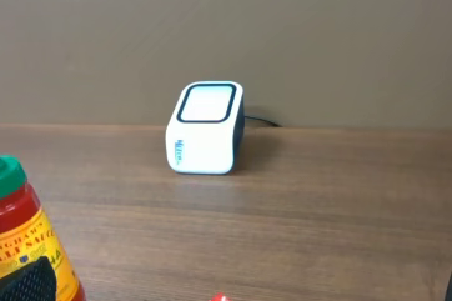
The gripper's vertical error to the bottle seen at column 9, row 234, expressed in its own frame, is 8.4 cm down.
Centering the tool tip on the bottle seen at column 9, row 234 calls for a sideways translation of 14.6 cm to the left.
